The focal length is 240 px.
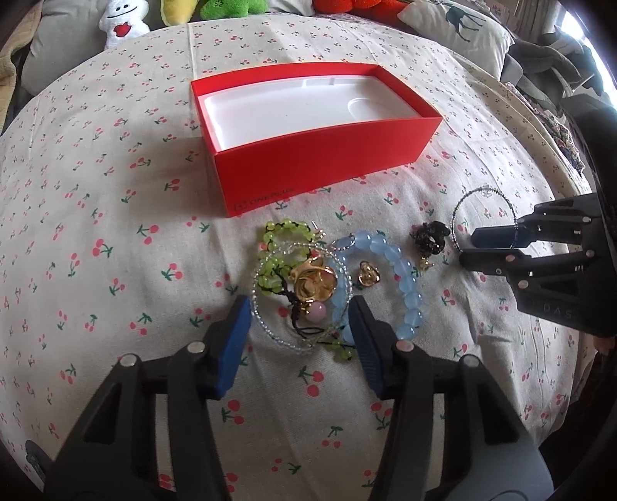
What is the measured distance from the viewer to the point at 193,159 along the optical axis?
0.163m

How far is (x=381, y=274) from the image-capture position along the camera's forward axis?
0.141m

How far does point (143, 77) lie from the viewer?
20.8cm

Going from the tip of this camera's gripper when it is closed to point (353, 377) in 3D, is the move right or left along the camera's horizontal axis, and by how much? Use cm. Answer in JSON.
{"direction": "right", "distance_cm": 3.0}

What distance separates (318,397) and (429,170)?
0.669 ft

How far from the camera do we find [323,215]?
0.156 m

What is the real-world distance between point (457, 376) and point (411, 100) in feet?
0.692

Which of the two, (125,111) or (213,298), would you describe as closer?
(213,298)

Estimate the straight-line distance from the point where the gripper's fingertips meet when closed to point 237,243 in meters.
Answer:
0.051

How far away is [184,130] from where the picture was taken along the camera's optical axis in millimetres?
174

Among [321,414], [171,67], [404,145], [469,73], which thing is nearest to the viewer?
[321,414]

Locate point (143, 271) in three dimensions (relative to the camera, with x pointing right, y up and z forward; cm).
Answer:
(-8.9, -1.7, 11.6)

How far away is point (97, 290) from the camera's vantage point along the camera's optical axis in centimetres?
10.5

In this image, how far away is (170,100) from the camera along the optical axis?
19.0 centimetres

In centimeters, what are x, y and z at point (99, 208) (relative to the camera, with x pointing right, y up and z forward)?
(-14.6, 2.5, 12.8)

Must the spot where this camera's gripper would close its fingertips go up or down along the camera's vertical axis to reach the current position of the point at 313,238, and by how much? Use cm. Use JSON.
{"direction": "up", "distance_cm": 3.8}

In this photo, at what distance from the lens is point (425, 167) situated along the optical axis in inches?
7.56

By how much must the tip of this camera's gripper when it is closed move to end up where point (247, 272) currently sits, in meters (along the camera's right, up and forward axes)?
(-0.028, 0.018, 0.000)

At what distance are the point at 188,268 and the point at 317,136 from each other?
102mm

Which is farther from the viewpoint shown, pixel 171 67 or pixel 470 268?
pixel 171 67

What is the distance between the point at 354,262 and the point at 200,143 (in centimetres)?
15.1

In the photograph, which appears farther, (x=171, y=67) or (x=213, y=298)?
(x=171, y=67)

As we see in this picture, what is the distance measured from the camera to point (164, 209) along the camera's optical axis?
0.138m

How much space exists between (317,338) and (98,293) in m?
0.135

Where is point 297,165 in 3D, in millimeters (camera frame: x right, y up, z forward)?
(-1, 46, 135)

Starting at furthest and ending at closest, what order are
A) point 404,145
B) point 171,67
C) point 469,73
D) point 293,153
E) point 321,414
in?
point 469,73, point 171,67, point 404,145, point 293,153, point 321,414
